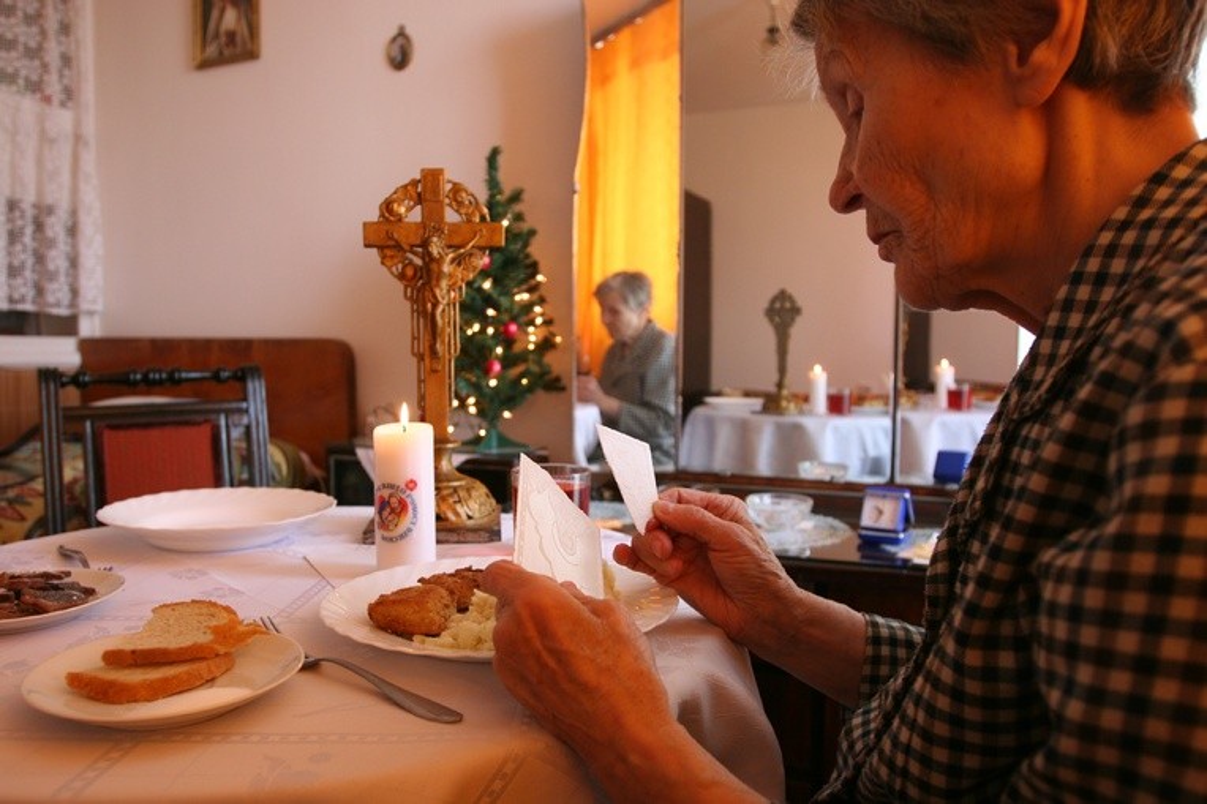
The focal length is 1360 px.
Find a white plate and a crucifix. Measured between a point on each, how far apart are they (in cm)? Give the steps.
White plate: at (379, 582), depth ≈ 108.1 cm
Crucifix: at (436, 313), depth ≈ 140.9 cm
Offset across the image ≈ 23.5 cm
Depth offset = 140.9 - 108.1 = 32.8 cm
Total distance = √(offset across the image² + depth offset²) = √(23.5² + 32.8²) = 40.3 cm
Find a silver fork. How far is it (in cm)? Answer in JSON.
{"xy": [383, 686], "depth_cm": 89.4}
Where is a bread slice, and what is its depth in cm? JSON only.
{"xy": [147, 680], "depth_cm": 85.2}
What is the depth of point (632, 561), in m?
1.156
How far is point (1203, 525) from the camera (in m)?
0.656
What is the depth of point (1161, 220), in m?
0.791
